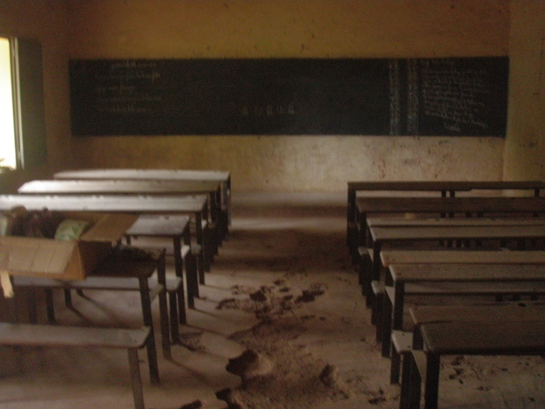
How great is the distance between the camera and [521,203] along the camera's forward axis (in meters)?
3.35

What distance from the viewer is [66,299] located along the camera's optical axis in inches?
126

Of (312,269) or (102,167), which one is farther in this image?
(102,167)

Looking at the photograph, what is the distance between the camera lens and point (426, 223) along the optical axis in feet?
9.15

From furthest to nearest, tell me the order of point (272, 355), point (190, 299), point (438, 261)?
point (190, 299) > point (272, 355) > point (438, 261)

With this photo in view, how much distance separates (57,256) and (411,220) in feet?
5.92

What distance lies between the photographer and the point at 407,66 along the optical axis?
630 cm

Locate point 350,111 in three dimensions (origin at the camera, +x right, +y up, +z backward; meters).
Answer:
(0.91, 1.09, -6.43)

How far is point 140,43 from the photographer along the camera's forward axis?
21.1 feet

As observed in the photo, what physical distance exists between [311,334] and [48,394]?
4.10 ft

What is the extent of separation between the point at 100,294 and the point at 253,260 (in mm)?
1159

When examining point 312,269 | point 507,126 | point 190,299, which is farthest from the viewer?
point 507,126

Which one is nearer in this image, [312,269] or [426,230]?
[426,230]

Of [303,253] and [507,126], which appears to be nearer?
[303,253]

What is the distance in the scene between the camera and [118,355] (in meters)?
2.57

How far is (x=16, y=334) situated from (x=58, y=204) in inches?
47.6

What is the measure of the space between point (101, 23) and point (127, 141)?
4.57ft

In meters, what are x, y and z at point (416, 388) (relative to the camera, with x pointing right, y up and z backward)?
(0.46, -0.59, -1.76)

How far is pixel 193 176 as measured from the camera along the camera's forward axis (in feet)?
15.0

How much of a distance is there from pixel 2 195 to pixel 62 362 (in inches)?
58.0

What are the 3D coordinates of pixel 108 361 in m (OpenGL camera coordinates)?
(-0.75, -0.72, -2.52)

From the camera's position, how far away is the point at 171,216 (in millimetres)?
3033

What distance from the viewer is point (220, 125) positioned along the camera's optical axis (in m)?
6.54
